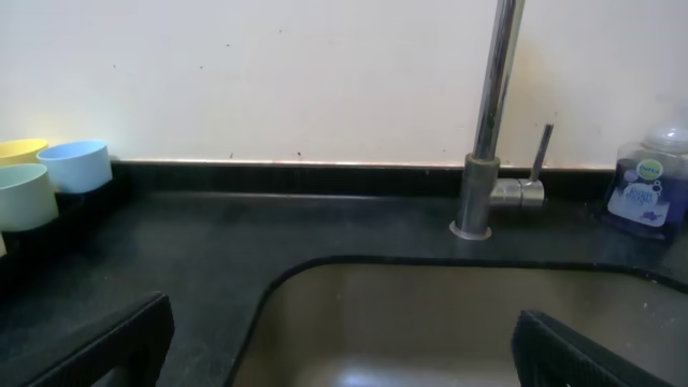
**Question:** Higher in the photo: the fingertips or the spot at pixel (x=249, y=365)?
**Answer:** The fingertips

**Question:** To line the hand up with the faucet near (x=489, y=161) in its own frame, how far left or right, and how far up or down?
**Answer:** Right: 15.7 cm, then down: 7.4 cm

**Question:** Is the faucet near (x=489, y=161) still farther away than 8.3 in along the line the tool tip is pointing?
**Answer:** Yes

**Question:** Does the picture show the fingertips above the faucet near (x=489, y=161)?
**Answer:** No

